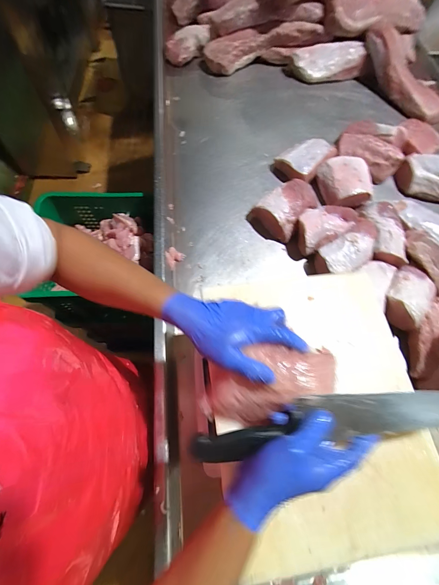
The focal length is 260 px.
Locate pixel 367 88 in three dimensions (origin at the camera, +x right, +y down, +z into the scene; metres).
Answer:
(0.565, -0.778, 0.988)

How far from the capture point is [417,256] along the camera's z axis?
0.58m

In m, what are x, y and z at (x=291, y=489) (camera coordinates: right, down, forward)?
(0.072, 0.197, 0.263)

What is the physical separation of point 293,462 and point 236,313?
176mm

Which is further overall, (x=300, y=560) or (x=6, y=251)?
(x=300, y=560)

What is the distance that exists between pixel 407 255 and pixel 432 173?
0.32 metres

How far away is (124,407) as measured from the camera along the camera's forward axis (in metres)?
0.38

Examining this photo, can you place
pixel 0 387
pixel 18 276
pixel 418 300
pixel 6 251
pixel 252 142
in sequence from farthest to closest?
1. pixel 252 142
2. pixel 418 300
3. pixel 18 276
4. pixel 6 251
5. pixel 0 387

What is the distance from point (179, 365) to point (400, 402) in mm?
409

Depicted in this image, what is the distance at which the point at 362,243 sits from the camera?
60.1 cm

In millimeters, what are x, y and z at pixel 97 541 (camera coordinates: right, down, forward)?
(-124, 253, 270)

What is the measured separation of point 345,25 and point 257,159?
60.3 cm

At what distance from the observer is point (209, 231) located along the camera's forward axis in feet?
2.30

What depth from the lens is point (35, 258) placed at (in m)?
0.29

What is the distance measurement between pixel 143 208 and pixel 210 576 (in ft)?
2.83

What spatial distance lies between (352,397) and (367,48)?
118.5cm

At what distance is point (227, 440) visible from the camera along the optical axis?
304 millimetres

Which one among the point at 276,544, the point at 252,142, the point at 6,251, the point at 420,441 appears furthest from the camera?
the point at 252,142

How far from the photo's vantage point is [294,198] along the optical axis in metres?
0.66

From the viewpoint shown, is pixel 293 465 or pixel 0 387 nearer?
pixel 0 387

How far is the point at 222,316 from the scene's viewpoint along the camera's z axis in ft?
1.13

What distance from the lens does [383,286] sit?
59.5 centimetres

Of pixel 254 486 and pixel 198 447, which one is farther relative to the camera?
pixel 198 447
